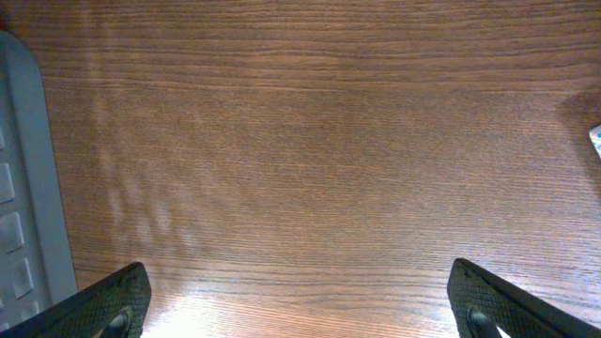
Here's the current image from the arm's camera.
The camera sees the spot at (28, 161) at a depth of twenty-three centimetres.
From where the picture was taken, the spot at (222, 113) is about twenty-three centimetres away.
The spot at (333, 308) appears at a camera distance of twenty-four centimetres.
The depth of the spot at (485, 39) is nineteen centimetres.
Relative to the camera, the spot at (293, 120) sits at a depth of twenty-two centimetres.
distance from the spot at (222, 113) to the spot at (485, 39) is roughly eighteen centimetres
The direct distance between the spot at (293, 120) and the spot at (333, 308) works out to fifteen centimetres.
